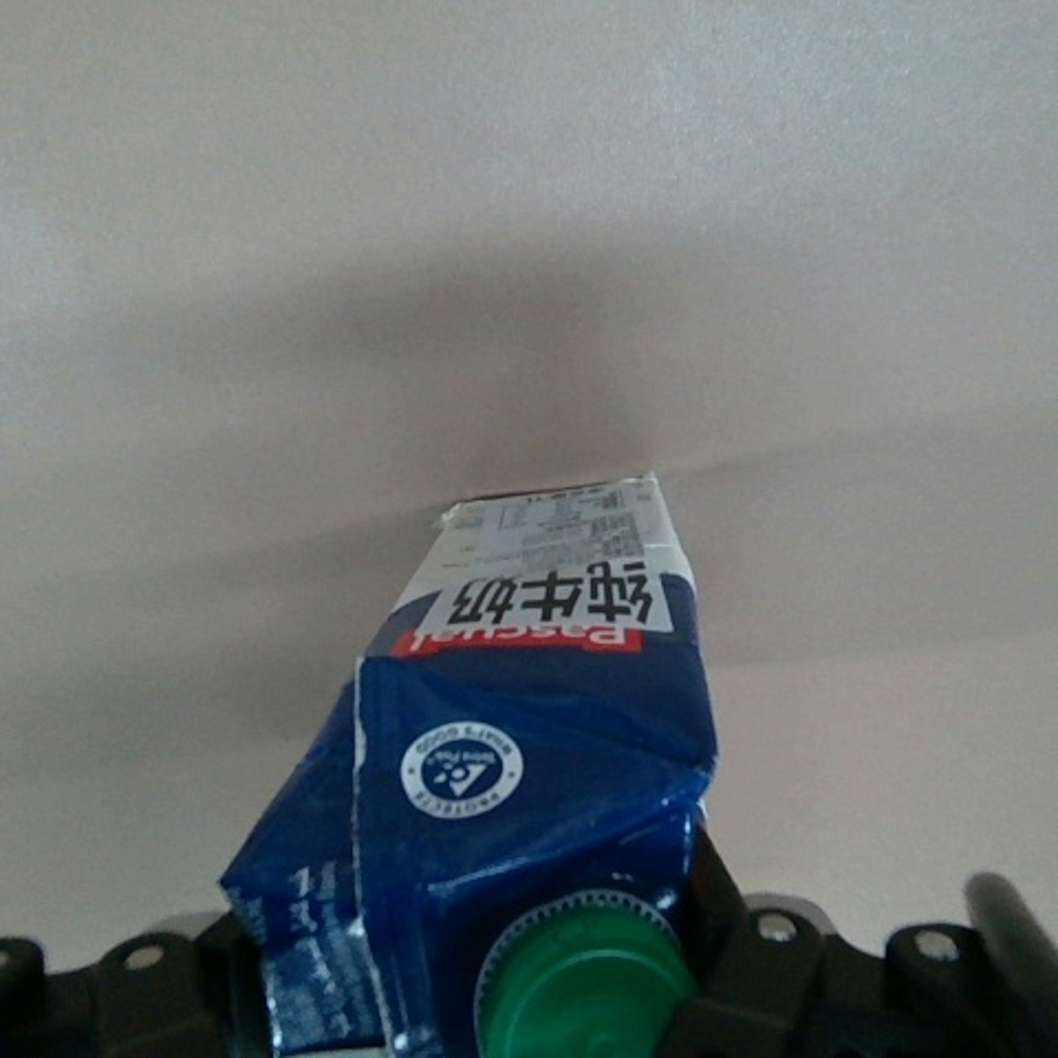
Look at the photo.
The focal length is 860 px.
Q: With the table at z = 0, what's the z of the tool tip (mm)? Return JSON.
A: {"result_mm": 151}
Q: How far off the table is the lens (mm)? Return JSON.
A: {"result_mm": 280}
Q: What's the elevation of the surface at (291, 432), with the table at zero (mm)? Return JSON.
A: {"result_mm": 0}
